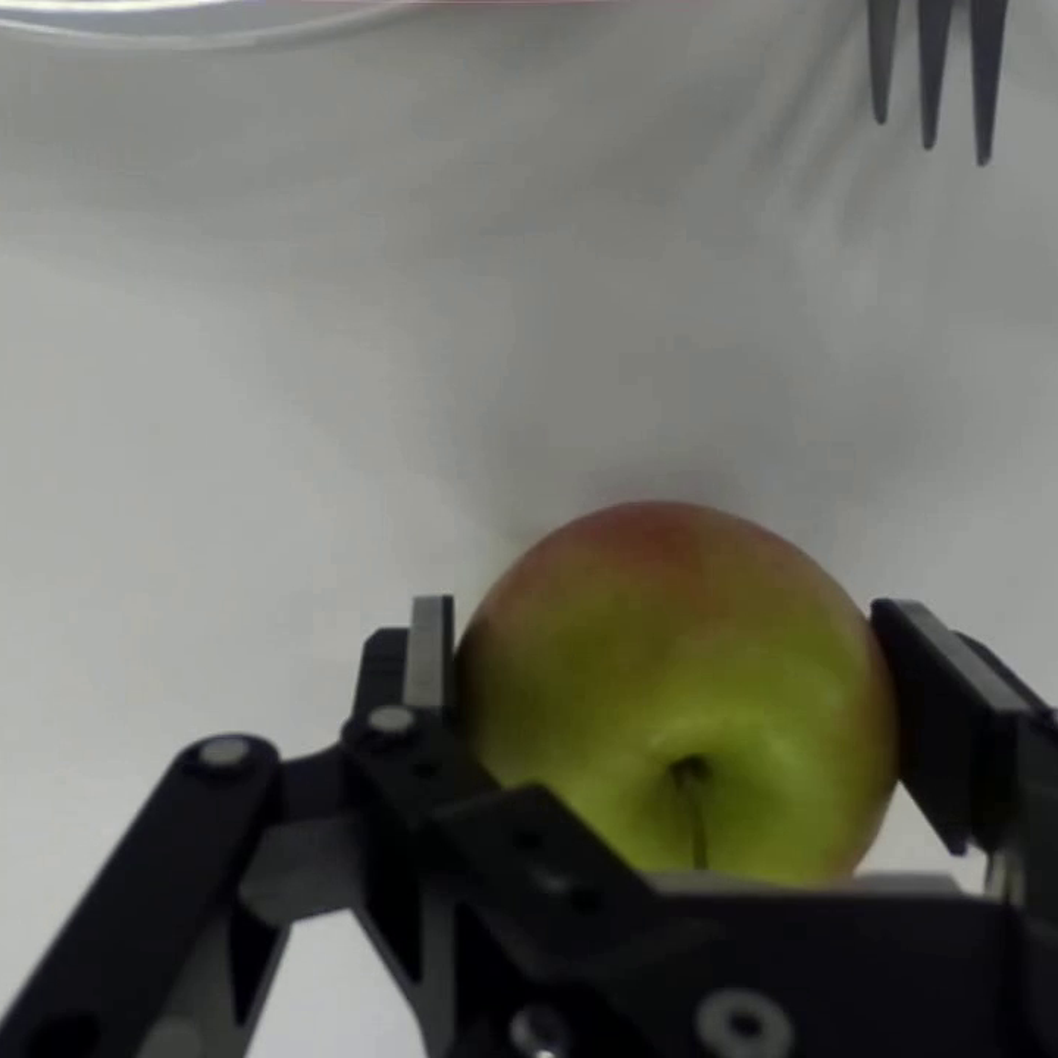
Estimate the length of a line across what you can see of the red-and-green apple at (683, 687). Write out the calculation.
Real size ≈ 6.4 cm
Edges: (504, 574), (885, 814)
Size in pixels = √((885 - 504)² + (814 - 574)²) = 450 px
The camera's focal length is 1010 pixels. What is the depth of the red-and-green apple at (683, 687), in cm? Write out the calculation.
Distance = focal length · real size / size in pixels = 1010 · 6.4 / 450 = 14.4 cm
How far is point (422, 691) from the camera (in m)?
0.132
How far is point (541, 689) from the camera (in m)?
0.140
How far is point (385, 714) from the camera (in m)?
0.122
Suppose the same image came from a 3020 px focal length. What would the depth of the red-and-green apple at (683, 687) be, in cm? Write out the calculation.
Distance = focal length · real size / size in pixels = 3020 · 6.4 / 450 = 43.0 cm
